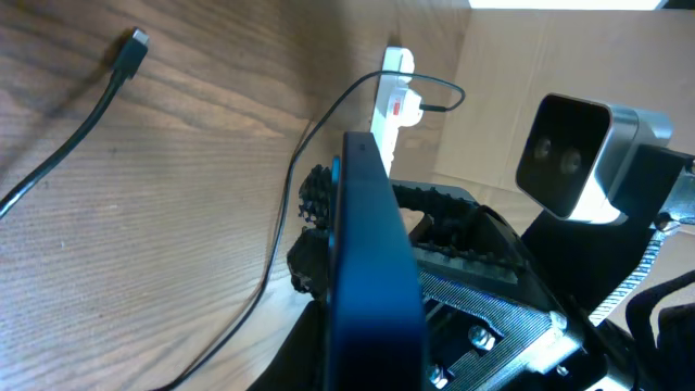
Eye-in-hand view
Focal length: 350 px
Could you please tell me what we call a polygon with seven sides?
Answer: A heptagon
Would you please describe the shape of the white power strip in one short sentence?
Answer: The power strip is long and rectangular.
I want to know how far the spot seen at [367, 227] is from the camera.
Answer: 2.8 inches
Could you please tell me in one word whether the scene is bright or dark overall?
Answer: Bright
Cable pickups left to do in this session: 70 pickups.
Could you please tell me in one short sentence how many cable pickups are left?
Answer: There are 70 pickups left.
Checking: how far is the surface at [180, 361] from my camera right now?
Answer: 12.2 inches
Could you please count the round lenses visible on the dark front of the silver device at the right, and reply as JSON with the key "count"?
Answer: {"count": 2}
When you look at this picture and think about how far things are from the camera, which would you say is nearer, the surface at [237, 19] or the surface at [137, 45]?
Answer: the surface at [137, 45]
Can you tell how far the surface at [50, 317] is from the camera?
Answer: 8.1 inches
